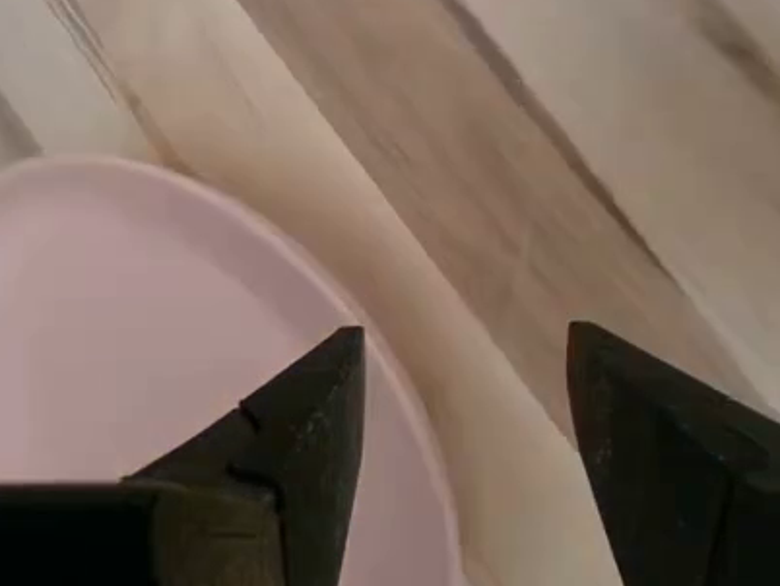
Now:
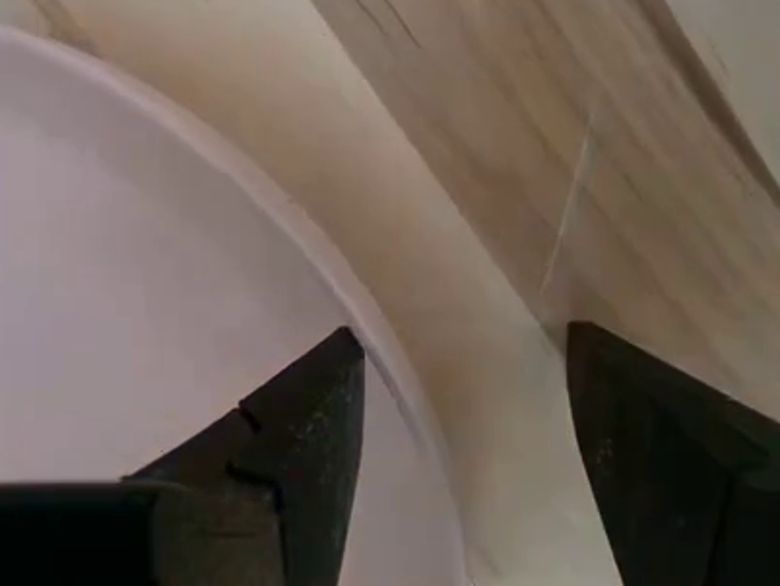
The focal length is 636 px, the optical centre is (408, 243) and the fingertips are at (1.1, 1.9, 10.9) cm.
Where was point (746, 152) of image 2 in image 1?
[637, 240]
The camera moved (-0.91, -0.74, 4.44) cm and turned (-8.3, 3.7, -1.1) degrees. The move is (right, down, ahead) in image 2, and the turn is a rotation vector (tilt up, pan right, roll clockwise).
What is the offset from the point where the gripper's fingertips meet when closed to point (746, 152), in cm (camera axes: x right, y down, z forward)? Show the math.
Same point in image 1: (637, 240)
Lens distortion: small
With the camera's turn undone = (637, 240) rotated by (8.3, -3.7, 1.1) degrees = (595, 152)
Parallax in x = 595 − 746 = -151 px
Pixels from centre = 595 − 408 = 187 px
Depth = (focal length × move right − pixels from centre × move ahead) ÷ parallax = (636 × (-0.91) − 187 × 4.44) ÷ (-151) = (-578.76 − 830.28) ÷ (-151) = -1409.04 ÷ (-151) = 9.3 cm
Right of the camera = (x − centre x) × depth ÷ focal length = (746 − 408) × 9.3 ÷ 636 = 4.9 cm
Down from the camera = (y − centre y) × depth ÷ focal length = (152 − 243) × 9.3 ÷ 636 = -1.3 cm
Offset = (right, down, depth) − fingertips = (4.9, -1.3, 9.3) − (1.1, 1.9, 10.9) = (3.8, -3.2, -1.6) cm
Is that point where the fingertips would close? no
